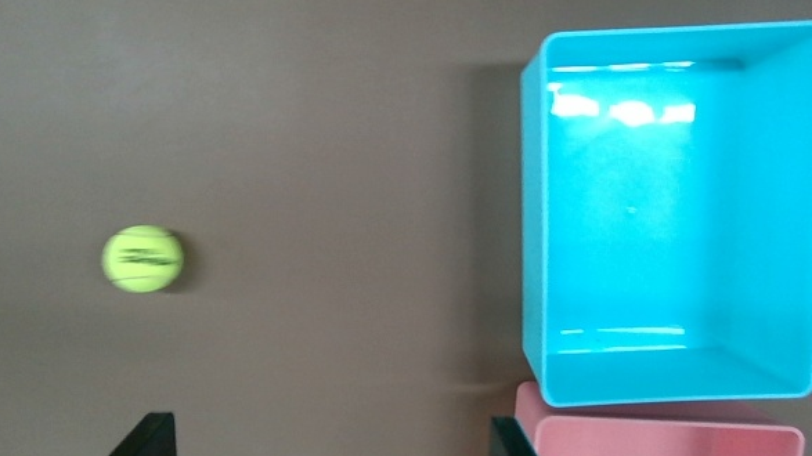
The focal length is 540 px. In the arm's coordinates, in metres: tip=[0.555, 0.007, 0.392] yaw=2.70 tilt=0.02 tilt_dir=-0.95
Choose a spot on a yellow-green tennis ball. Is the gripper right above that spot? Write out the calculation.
Yellow-green tennis ball: at (143, 256)
Spot straight below the gripper: (366, 252)
Gap right in the picture ~ -0.215 m
Gap up in the picture ~ 0.003 m
Picture right, in the arm's axes = (cos(yaw), sin(yaw)) = (cos(2.70), sin(2.70)) = (-0.904, 0.427)
Picture up, in the arm's axes = (-sin(yaw), cos(yaw)) = (-0.427, -0.904)
Move = gap right * picture right + gap up * picture up = -0.215 * (-0.904, 0.427) + 0.003 * (-0.427, -0.904) = (0.193, -0.095) m
Target = tip + move = (0.555, 0.007) + (0.193, -0.095) = (0.748, -0.088) m
Distance to move = sqrt(0.193**2 + (-0.095)**2) = 0.215 m
Lined up (within 0.02 m)? 0.215 >= 0.02, so no
